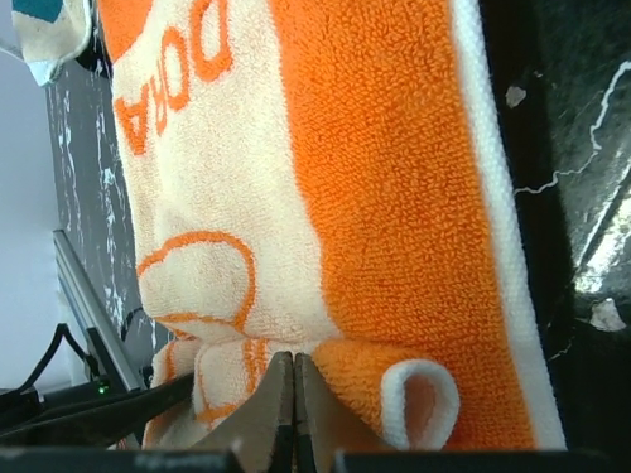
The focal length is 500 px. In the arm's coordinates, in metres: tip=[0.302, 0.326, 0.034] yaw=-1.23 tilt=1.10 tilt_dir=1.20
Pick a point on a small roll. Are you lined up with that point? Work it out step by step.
Small roll: pixel (409, 395)
Where the gripper would land if lowered straight down: (300, 361)
Error right in the image ≈ 0.044 m
Error up in the image ≈ 0.007 m, after correcting for the viewing angle (in raw pixels, the point is below the landing spot)
Image right, in the arm's axes = (cos(yaw), sin(yaw)) = (cos(-1.23), sin(-1.23)) = (0.334, -0.942)
Image up, in the arm's axes = (-sin(yaw), cos(yaw)) = (0.942, 0.334)
Move = error right * image right + error up * image up = 0.044 * (0.334, -0.942) + 0.007 * (0.942, 0.334) = (0.021, -0.039) m
New position = tip + move = (0.302, 0.326) + (0.021, -0.039) = (0.323, 0.287) m
Length of the move = sqrt(0.021^2 + (-0.039)^2) = 0.044 m
Lined up (within 0.02 m)? 0.044 >= 0.02, so no
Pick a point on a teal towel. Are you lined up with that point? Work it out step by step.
Teal towel: pixel (49, 10)
Where the gripper would land if lowered straight down: (300, 361)
Error right in the image ≈ -0.328 m
Error up in the image ≈ 0.176 m
Image right, in the arm's axes = (cos(yaw), sin(yaw)) = (cos(-1.23), sin(-1.23)) = (0.334, -0.942)
Image up, in the arm's axes = (-sin(yaw), cos(yaw)) = (0.942, 0.334)
Move = error right * image right + error up * image up = -0.328 * (0.334, -0.942) + 0.176 * (0.942, 0.334) = (0.056, 0.368) m
New position = tip + move = (0.302, 0.326) + (0.056, 0.368) = (0.358, 0.694) m
Length of the move = sqrt(0.056^2 + 0.368^2) = 0.372 m
Lined up (within 0.02 m)? 0.372 >= 0.02, so no
